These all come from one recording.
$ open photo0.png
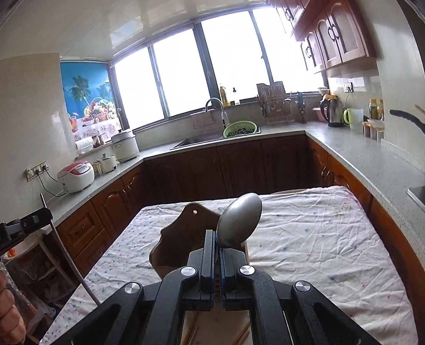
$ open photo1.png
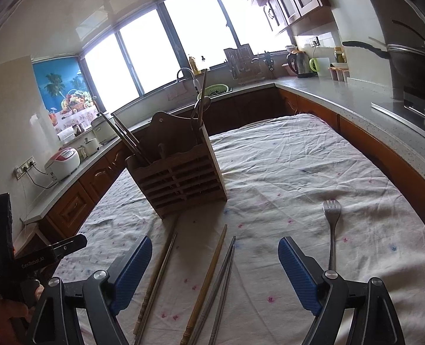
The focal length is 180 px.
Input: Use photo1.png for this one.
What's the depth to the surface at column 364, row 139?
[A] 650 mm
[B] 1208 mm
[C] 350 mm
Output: [C] 350 mm
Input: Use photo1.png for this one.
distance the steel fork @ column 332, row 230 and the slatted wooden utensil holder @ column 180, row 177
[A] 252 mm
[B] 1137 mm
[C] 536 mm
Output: [A] 252 mm
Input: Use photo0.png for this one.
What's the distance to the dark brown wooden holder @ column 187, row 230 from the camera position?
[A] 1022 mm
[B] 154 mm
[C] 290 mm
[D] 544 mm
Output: [C] 290 mm
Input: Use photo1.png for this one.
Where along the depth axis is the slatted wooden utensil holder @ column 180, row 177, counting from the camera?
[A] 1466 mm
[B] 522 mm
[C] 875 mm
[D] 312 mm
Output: [D] 312 mm
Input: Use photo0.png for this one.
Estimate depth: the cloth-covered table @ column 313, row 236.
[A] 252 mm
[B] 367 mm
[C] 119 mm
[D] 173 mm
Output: [B] 367 mm
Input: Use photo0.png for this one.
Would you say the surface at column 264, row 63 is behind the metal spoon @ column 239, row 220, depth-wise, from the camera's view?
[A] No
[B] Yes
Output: [B] Yes
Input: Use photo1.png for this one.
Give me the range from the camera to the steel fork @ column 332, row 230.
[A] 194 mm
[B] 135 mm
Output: [A] 194 mm
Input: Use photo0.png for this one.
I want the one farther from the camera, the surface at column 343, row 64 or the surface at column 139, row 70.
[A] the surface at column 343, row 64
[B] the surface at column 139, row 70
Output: [B] the surface at column 139, row 70
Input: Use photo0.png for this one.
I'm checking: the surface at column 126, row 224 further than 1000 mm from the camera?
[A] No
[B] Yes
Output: [B] Yes
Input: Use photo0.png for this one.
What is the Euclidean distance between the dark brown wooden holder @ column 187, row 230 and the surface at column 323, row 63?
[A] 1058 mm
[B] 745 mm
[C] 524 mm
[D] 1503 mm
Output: [D] 1503 mm
